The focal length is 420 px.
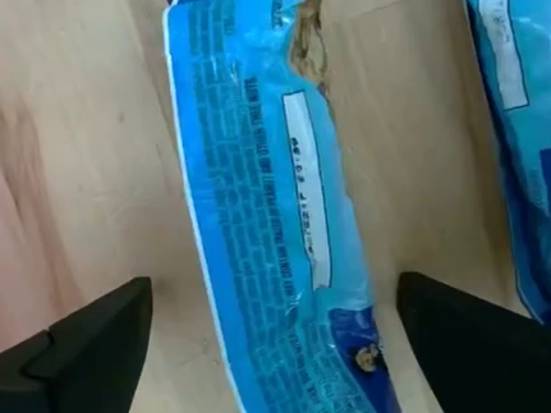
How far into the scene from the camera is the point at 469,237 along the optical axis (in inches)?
3.41

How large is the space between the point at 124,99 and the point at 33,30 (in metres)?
0.02

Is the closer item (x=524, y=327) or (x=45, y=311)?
(x=524, y=327)

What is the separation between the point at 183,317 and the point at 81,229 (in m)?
0.03

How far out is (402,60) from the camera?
0.08m

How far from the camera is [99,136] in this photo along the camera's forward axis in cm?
8.1

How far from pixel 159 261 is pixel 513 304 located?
0.243ft

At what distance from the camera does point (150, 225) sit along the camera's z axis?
0.09 meters

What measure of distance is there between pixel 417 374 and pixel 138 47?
3.51 inches

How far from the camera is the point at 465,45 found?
0.263 ft

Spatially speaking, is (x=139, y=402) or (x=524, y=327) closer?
(x=524, y=327)

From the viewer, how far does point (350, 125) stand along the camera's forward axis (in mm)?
82

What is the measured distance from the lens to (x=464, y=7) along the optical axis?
0.08 meters

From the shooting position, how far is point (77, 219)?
84mm

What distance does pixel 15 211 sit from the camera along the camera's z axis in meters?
0.08

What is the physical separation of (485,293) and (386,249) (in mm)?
23

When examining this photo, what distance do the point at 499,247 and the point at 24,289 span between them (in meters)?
0.10

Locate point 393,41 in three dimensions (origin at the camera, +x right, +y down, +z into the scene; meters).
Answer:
(0.021, -0.030, 0.079)

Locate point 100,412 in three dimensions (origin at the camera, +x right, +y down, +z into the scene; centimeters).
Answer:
(-2.9, 3.5, 6.6)

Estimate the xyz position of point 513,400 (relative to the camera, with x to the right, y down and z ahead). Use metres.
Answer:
(0.036, 0.029, 0.065)
